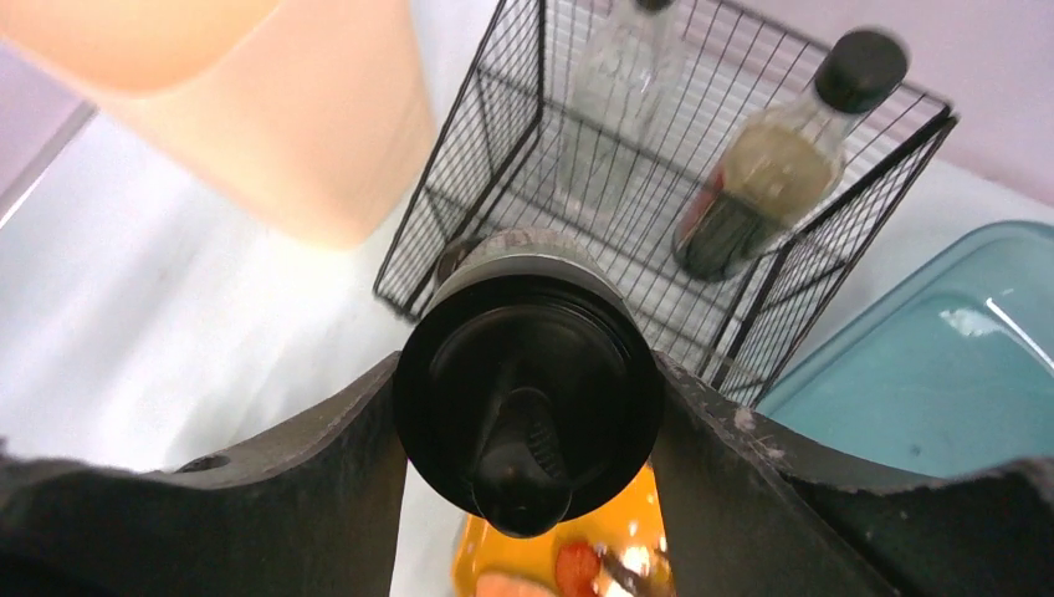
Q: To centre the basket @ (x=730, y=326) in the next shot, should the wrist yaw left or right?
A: Right.
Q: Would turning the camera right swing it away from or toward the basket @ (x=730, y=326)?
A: Toward.
